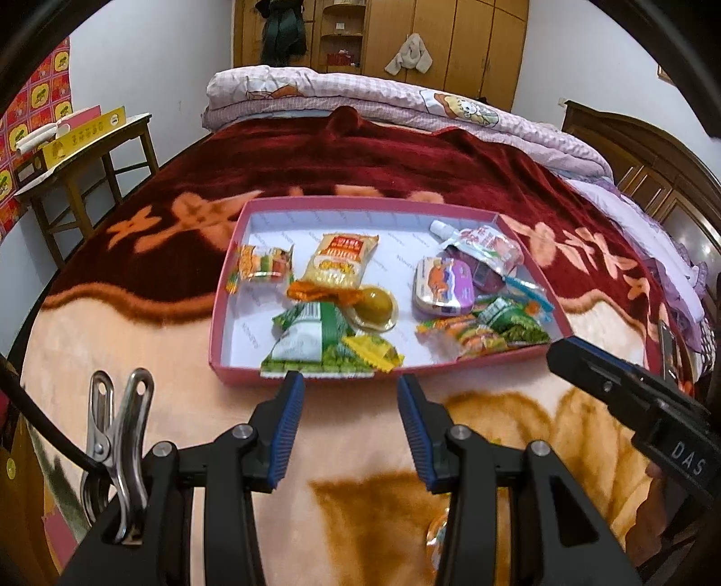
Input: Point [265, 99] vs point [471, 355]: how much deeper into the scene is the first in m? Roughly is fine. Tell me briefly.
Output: Depth-wise, point [265, 99] exceeds point [471, 355] by 0.57 metres.
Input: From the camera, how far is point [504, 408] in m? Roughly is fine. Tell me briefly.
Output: The camera sees point [504, 408] at a depth of 0.17 metres.
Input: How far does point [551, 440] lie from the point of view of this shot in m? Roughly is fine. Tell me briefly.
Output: In camera coordinates, point [551, 440] has a depth of 0.15 metres.
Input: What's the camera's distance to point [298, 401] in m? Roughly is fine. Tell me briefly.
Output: The depth at point [298, 401] is 0.11 metres.
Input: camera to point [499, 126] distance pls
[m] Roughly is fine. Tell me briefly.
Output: In camera coordinates, point [499, 126] has a depth of 0.81 metres.
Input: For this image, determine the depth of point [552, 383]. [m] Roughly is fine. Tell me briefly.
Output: Measured from the camera, point [552, 383] is 0.19 metres away.
